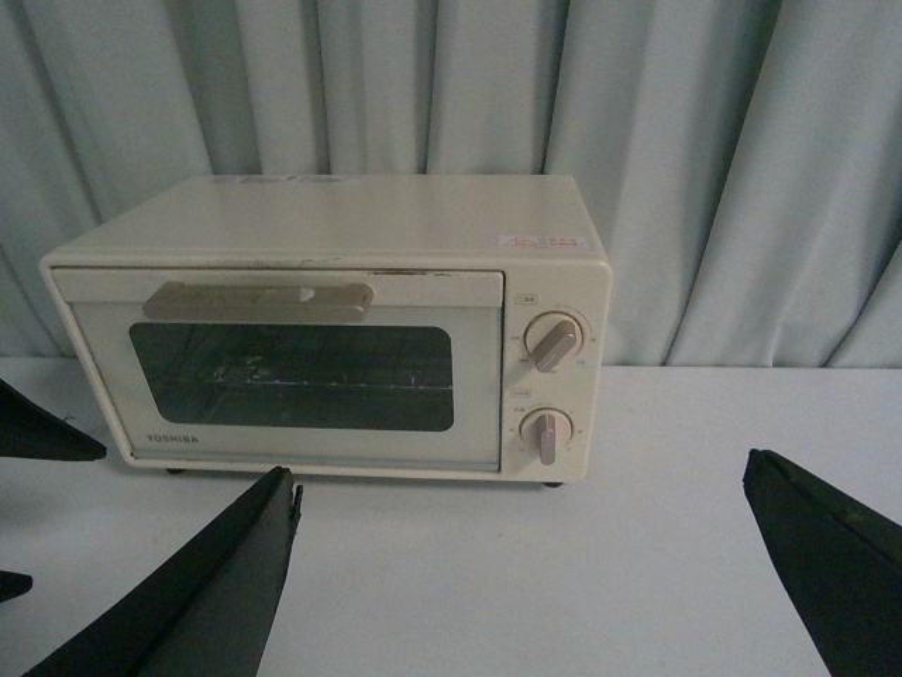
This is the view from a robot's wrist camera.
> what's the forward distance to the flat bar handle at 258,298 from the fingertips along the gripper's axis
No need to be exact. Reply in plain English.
9 inches forward.
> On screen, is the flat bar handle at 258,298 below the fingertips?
No.
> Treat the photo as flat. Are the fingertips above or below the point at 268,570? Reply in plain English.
The fingertips appear above the point at 268,570 in the photo.
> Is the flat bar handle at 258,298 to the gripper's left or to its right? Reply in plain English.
I'm going with left.
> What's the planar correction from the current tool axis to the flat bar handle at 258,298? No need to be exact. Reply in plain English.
You'd move 5 inches left and 3 inches down.
